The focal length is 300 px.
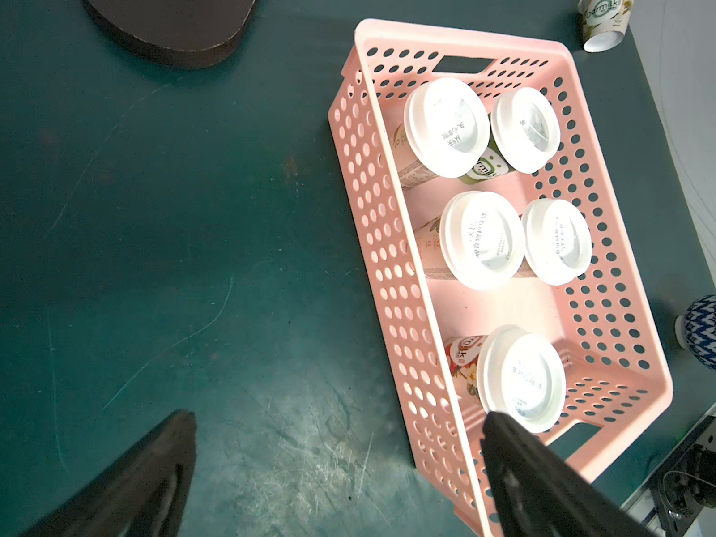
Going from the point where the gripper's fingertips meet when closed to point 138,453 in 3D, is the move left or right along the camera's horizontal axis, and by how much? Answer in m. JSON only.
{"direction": "left", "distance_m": 0.048}

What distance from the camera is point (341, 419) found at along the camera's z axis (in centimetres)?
24.2

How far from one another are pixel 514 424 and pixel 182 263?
21.0 cm

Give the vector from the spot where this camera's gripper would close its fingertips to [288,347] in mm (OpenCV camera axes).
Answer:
(-49, 9, 134)

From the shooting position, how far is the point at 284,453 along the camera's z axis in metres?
0.220

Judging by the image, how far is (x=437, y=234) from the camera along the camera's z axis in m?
0.237

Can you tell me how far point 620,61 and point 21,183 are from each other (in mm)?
799

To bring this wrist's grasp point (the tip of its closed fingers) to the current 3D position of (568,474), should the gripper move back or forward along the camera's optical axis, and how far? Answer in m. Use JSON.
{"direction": "back", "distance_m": 0.023}

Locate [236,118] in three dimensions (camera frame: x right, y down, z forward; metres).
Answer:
(-0.099, -0.114, 0.234)

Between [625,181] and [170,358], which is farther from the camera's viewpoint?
[625,181]

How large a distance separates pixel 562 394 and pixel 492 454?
0.173 meters

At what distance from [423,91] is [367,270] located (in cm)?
13.8

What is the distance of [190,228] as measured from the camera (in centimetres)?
21.0

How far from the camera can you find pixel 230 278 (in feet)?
0.716

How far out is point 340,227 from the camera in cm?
26.2

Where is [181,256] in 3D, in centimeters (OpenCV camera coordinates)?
(-12.6, -0.8, 20.6)

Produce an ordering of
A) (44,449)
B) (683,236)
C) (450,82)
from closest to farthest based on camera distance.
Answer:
1. (44,449)
2. (450,82)
3. (683,236)

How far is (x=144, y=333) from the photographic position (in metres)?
0.191

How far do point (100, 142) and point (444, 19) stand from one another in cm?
37.7

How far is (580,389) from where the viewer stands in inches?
12.91

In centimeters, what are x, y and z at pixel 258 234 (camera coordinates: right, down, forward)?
(-7.8, -2.5, 23.1)

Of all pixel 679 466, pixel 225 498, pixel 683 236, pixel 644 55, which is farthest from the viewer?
pixel 644 55

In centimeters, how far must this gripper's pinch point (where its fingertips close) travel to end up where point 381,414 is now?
17.6

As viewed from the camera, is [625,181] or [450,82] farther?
[625,181]

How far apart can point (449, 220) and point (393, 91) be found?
132 mm

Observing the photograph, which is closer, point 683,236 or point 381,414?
point 381,414

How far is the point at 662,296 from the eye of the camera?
48.2 centimetres
